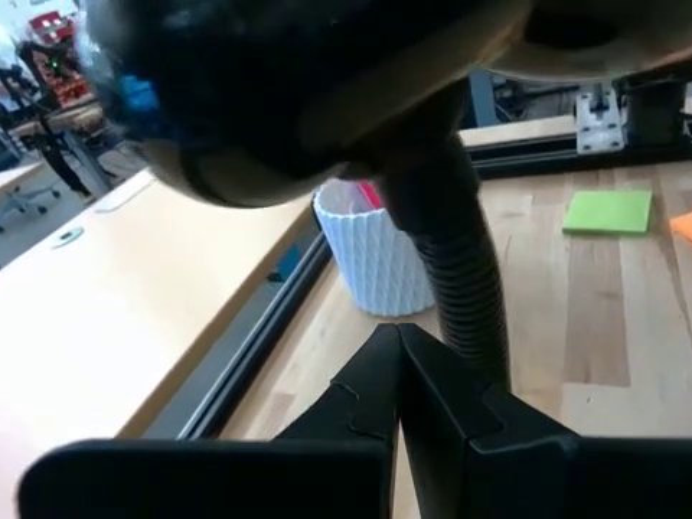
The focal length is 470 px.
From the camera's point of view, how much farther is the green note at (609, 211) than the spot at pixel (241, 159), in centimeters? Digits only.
38.3
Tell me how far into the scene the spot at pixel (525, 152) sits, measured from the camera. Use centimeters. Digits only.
60.0
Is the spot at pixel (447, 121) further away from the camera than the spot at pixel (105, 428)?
No
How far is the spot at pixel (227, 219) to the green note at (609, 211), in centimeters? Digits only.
58.1
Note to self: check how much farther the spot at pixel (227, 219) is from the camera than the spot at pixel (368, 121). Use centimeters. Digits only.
72.1
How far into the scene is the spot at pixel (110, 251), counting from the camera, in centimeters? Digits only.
86.6
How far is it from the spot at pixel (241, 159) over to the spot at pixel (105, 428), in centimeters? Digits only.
49.7
